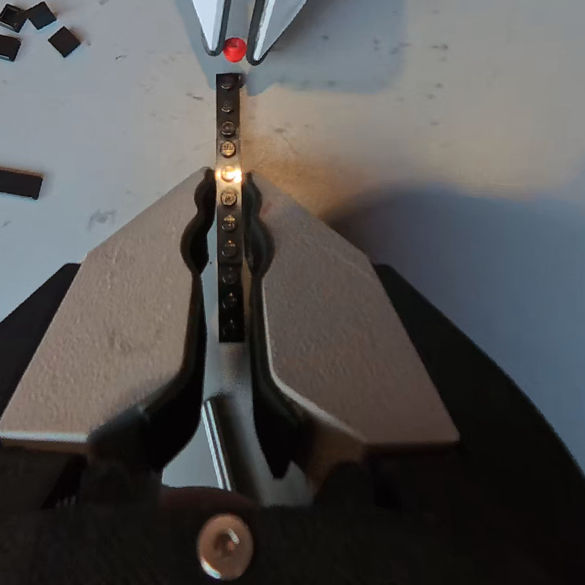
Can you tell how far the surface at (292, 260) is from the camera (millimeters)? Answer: I'd estimate 97 mm.
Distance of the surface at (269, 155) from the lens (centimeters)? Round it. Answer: About 15 cm from the camera.
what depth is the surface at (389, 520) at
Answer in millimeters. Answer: Looks like 59 mm.
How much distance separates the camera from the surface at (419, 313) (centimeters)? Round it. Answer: Estimated at 9 cm.
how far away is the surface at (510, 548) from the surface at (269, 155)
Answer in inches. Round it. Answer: Roughly 5 in.
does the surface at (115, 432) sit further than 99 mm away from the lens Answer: no
